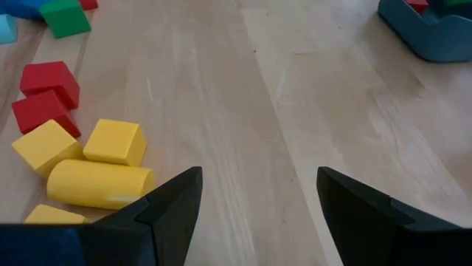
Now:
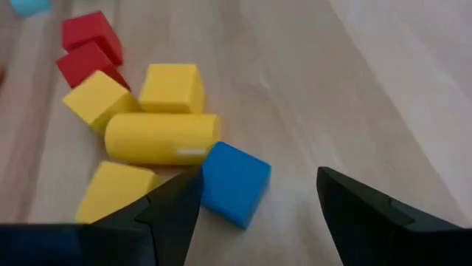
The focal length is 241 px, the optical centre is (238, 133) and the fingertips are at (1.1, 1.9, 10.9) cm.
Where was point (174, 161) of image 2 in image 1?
[108, 206]
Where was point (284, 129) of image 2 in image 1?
[207, 185]
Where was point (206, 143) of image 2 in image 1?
[137, 193]
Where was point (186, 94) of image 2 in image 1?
[125, 150]
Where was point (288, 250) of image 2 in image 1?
out of view
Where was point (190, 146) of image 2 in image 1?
[123, 195]
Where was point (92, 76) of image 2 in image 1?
[44, 125]
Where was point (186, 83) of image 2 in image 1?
[127, 140]
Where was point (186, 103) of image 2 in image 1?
[124, 158]
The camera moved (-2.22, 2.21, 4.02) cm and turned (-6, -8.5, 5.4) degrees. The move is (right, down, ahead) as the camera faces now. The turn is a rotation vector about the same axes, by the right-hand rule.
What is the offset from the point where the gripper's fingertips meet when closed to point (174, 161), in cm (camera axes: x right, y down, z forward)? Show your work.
Same point in image 1: (108, 206)
Lens distortion: small
Without the rotation = (108, 206) rotated by (6, 8.5, -5.4) degrees = (159, 185)
Disparity in y = 185 − 161 = 24 px
Pixels from centre = 185 − 133 = 52 px
Depth = (focal length × move down − pixels from centre × move ahead) ÷ disparity = (241 × 2.21 − 52 × 4.02) ÷ 24 = (532.61 − 209.04) ÷ 24 = 323.57 ÷ 24 = 13.5 cm
Right of the camera = (x − centre x) × depth ÷ focal length = (174 − 238) × 13.5 ÷ 241 = -3.6 cm
Down from the camera = (y − centre y) × depth ÷ focal length = (161 − 133) × 13.5 ÷ 241 = 1.6 cm
From the fingertips = (right, down, depth) − fingertips = (-3.6, 1.6, 13.5) − (1.1, 1.9, 10.9) = (-4.7, -0.3, 2.6) cm
Between the fingers? no
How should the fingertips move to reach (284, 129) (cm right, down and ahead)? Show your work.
Same point in image 1: (207, 185)
Lens distortion: small
Without the rotation = (207, 185) rotated by (6, 8.5, -5.4) degrees = (247, 160)
Disparity in x = 247 − 284 = -37 px
Pixels from centre = 247 − 238 = 9 px
Depth = (focal length × move right − pixels from centre × move ahead) ÷ disparity = (241 × (-2.22) − 9 × 4.02) ÷ (-37) = (-535.02 − 36.18) ÷ (-37) = -571.2 ÷ (-37) = 15.4 cm
Right of the camera = (x − centre x) × depth ÷ focal length = (284 − 238) × 15.4 ÷ 241 = 2.9 cm
Down from the camera = (y − centre y) × depth ÷ focal length = (129 − 133) × 15.4 ÷ 241 = -0.3 cm
From the fingertips = (right, down, depth) − fingertips = (2.9, -0.3, 15.4) − (1.1, 1.9, 10.9) = (1.8, -2.2, 4.5) cm
Between the fingers? no
